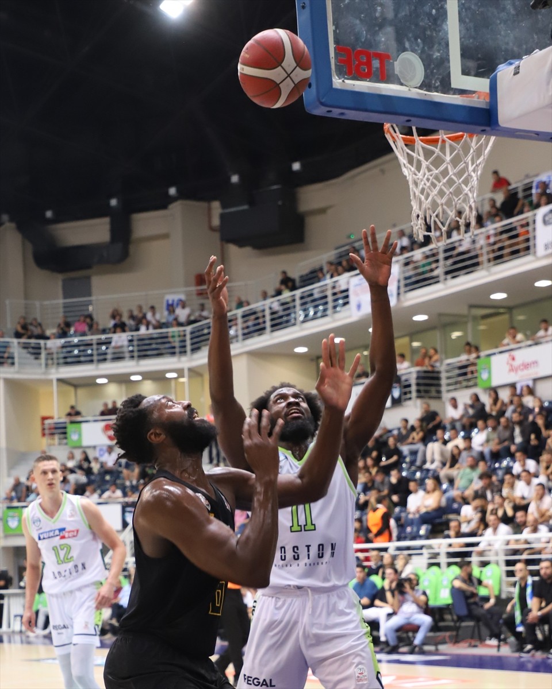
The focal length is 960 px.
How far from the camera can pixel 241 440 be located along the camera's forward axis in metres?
4.70

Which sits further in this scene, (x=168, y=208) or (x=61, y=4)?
(x=168, y=208)

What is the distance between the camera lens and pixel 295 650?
4.18 meters

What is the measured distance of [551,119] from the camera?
5.46 m

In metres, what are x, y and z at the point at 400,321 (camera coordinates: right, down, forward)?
(3.10, -0.58, 23.86)

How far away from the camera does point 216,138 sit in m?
26.3

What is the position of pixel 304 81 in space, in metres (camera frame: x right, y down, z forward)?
(0.16, -1.48, 5.39)

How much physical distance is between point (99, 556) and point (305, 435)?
320cm

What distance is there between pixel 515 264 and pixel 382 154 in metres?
8.78

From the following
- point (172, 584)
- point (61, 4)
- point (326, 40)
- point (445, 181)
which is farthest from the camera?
point (61, 4)

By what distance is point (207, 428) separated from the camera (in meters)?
3.35

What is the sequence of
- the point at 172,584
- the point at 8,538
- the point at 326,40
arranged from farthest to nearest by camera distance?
the point at 8,538, the point at 326,40, the point at 172,584

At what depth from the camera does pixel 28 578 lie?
7406 millimetres

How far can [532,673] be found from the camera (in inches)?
360

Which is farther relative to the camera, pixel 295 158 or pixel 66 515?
pixel 295 158

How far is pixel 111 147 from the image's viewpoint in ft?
88.1

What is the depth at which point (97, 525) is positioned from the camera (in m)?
7.00

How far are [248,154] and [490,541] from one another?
17311mm

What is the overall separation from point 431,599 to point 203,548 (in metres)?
9.97

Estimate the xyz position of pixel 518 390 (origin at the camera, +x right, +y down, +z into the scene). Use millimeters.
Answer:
(4812, 919, 19031)

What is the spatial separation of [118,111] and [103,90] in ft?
4.15

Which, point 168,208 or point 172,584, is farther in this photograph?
point 168,208

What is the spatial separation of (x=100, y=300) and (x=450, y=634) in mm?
21982
